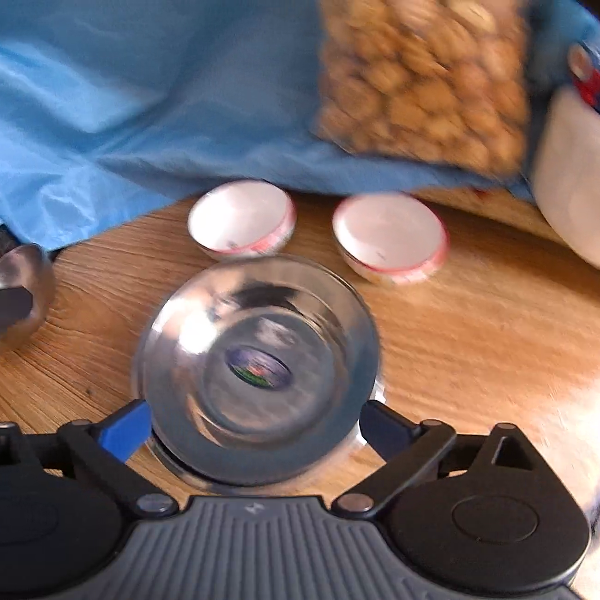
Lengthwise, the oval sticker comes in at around 4.9 centimeters.
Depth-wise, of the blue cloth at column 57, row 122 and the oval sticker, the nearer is the oval sticker.
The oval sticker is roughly 2.4 centimeters across.
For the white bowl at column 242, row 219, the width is 8.9 centimeters.
